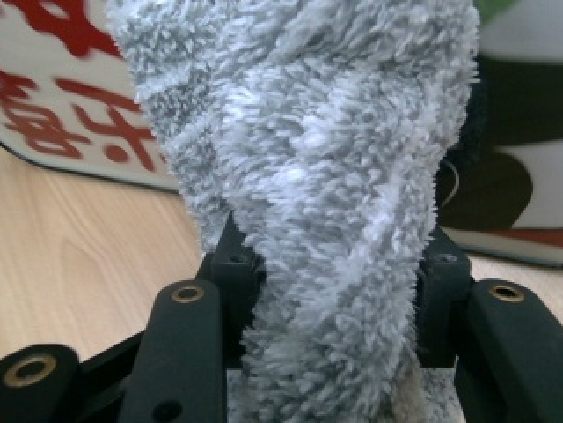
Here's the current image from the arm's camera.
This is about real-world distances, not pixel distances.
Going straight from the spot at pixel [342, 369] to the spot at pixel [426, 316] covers 20 millimetres.
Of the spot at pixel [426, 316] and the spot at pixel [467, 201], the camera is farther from the spot at pixel [467, 201].
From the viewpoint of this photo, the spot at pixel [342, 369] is 71 millimetres away.
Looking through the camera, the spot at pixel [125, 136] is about 167 millimetres away.
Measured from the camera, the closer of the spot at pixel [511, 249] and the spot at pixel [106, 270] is the spot at pixel [511, 249].
